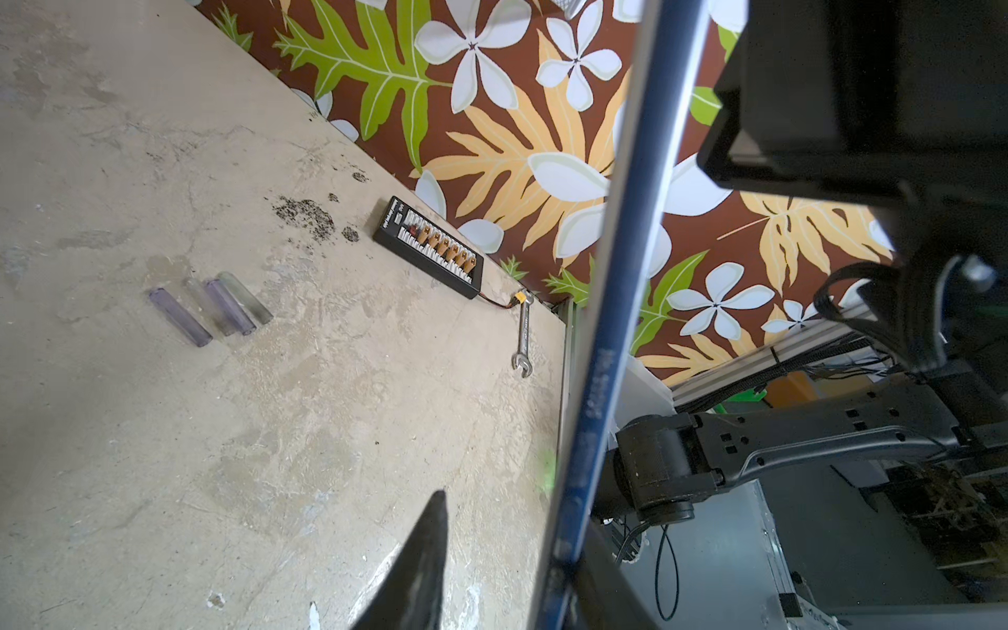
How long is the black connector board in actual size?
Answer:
Maybe 0.138 m.
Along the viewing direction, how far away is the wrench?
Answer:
I'd say 0.468 m.
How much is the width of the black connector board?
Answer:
Something like 0.058 m.
